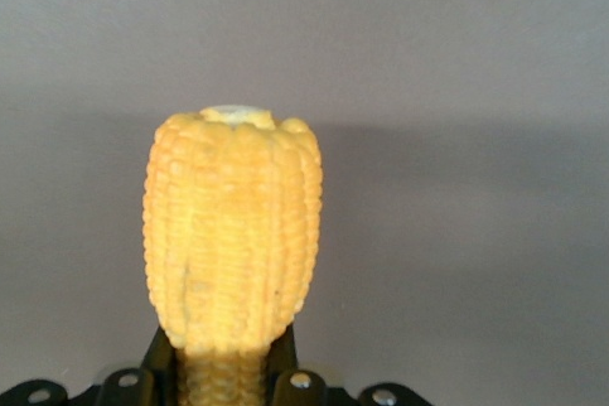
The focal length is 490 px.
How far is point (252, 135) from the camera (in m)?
0.123
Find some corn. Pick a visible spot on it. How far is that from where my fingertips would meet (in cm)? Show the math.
Where the fingertips would meet: at (229, 344), depth ≈ 16.4 cm
Corn: at (235, 174), depth ≈ 11.7 cm
Ahead = object depth - fingertip depth = 11.7 - 16.4 = -4.7 cm
Right of the fingertips ≈ 0.4 cm
Down from the fingertips ≈ -5.8 cm
Straight-line distance = √(ahead² + right² + down²) = √((-4.7)² + 0.4² + (-5.8)²) = 7.5 cm
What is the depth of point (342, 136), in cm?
23.1
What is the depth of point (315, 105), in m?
0.228
